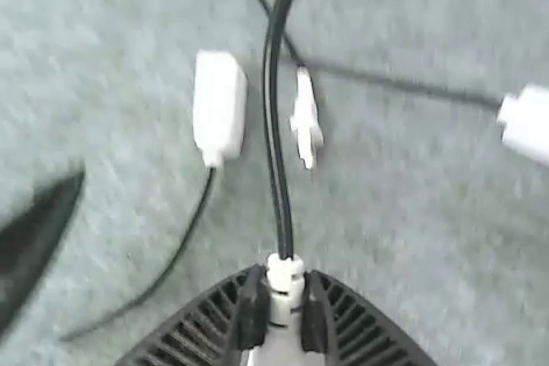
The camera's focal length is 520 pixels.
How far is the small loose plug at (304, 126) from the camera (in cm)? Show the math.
Physical size ≈ 5.1 cm
Edges: (296, 82), (313, 167)
Size in the image = √((313 − 296)² + (167 − 82)²) = 87 px
Distance = focal length × physical size ÷ size in the image = 520 × 5.1 ÷ 87 = 30.5 cm
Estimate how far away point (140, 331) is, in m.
0.285
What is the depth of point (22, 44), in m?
0.322
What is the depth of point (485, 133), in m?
0.295
